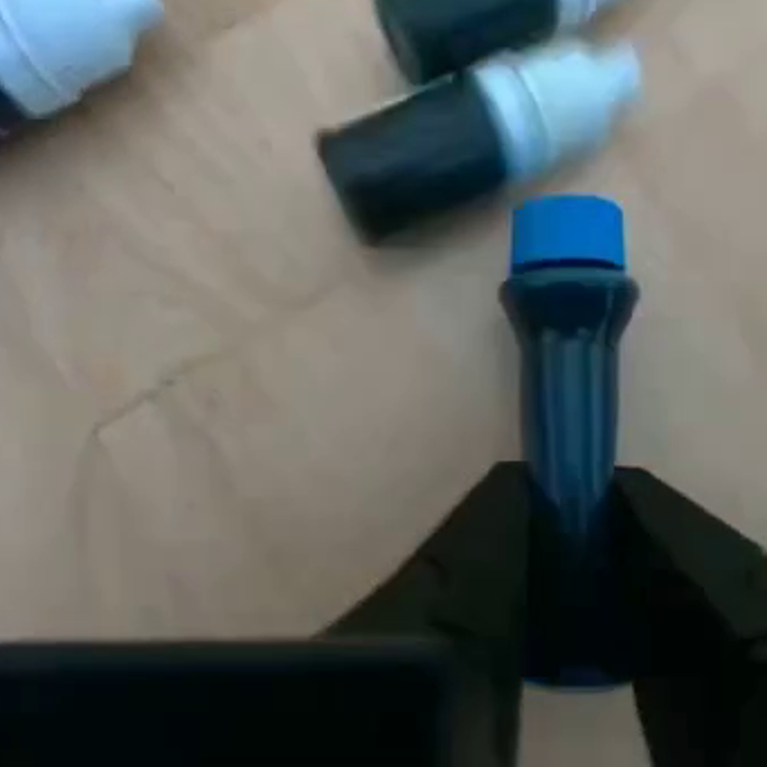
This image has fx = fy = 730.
Choose which is wider in reality, the blue cap near (565, 226) or the small dropper bottle near (511, 118).
(a) the blue cap
(b) the small dropper bottle
b
right or left: to end up in the horizontal centre of the frame, which way does the small dropper bottle near (511, 118) move?
(a) left
(b) right
a
Toward which side of the image, left or right, must the blue cap near (565, 226) move to be horizontally centred?
(a) right
(b) left
b
